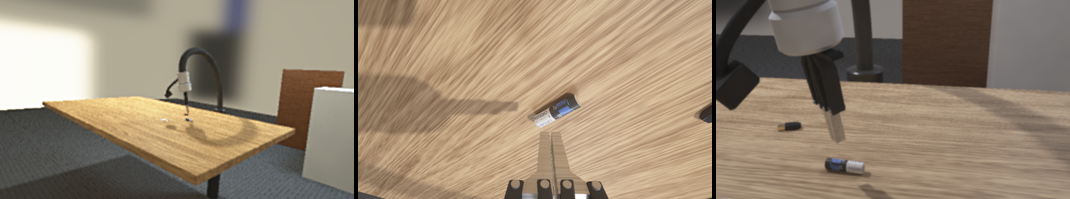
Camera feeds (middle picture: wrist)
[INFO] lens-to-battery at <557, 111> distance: 16.2 centimetres
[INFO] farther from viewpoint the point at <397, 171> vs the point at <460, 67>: the point at <397, 171>
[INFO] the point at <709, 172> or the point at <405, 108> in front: the point at <405, 108>
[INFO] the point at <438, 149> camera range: 23.1 centimetres
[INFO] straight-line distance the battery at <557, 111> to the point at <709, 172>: 28.7 centimetres
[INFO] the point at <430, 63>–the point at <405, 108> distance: 7.4 centimetres
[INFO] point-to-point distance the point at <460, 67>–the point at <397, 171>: 25.1 centimetres
